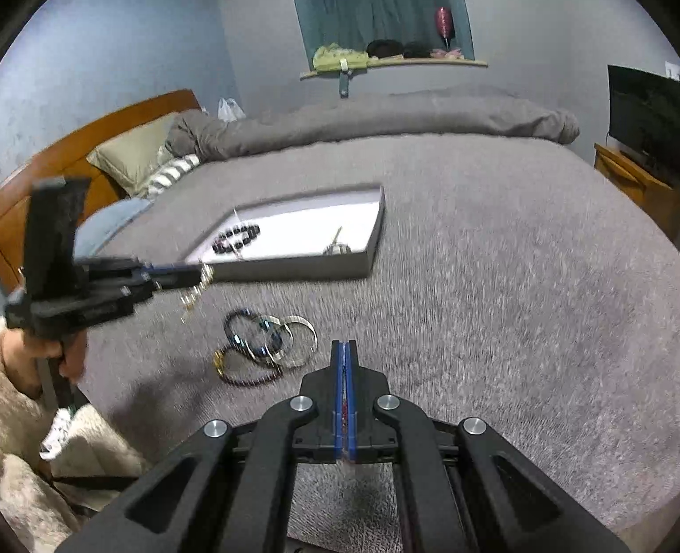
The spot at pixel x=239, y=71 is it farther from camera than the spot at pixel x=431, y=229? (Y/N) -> Y.
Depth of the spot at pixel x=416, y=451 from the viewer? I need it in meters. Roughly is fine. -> About 0.06 metres.
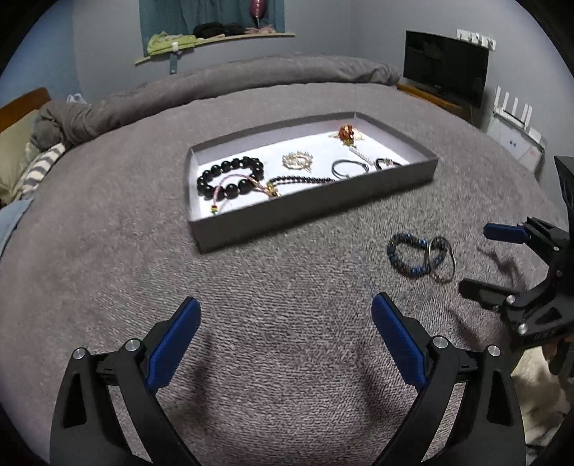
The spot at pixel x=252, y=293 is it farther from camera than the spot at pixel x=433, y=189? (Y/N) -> N.
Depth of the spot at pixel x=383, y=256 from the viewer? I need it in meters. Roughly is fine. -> About 0.17 metres.
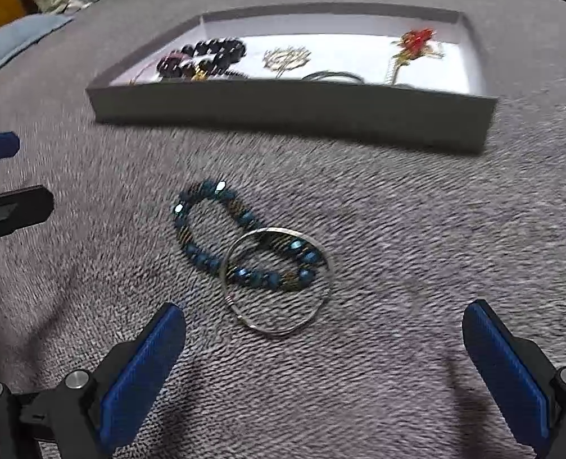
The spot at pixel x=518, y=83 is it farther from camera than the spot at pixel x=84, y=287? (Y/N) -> Y.
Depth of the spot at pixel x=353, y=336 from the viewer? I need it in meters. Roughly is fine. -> About 0.13 metres.
